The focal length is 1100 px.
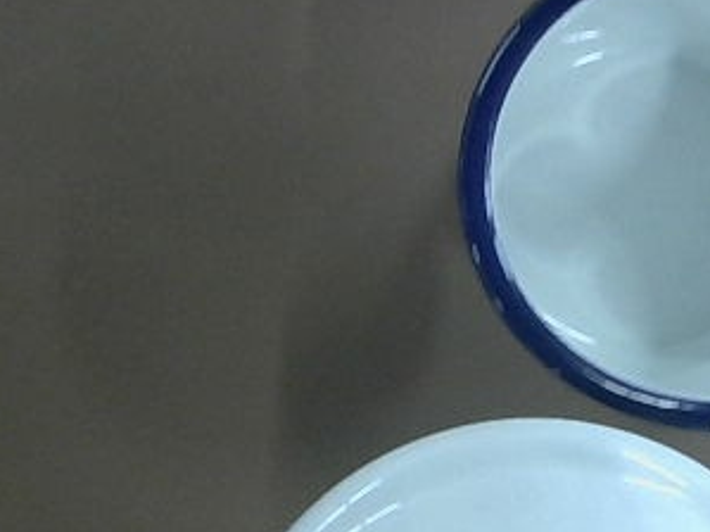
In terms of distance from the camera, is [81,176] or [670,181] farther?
[81,176]

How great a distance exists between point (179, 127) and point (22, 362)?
8.1 centimetres

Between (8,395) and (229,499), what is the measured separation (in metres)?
0.07

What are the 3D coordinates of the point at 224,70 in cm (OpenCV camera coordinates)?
(-3.8, -5.7, 32.3)

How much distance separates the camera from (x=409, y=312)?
321mm

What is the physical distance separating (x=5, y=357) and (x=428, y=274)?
0.12 meters

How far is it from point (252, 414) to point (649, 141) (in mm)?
137

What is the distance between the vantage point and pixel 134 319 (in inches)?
12.90

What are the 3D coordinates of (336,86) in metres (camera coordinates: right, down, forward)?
(-0.005, -0.052, 0.321)

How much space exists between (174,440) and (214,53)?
0.11 m

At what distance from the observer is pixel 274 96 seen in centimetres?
32.2

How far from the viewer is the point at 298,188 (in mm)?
322

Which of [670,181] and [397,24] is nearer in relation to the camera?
[670,181]

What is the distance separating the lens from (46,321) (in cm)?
33.0

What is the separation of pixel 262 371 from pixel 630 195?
117 mm

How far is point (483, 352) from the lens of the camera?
1.049ft

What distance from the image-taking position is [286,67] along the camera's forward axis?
32.2 centimetres

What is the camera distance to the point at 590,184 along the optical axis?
0.964 feet

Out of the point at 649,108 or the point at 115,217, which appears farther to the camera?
the point at 115,217

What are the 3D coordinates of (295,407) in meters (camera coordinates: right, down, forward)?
(-0.017, 0.041, 0.325)

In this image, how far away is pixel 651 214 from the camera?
0.29 metres
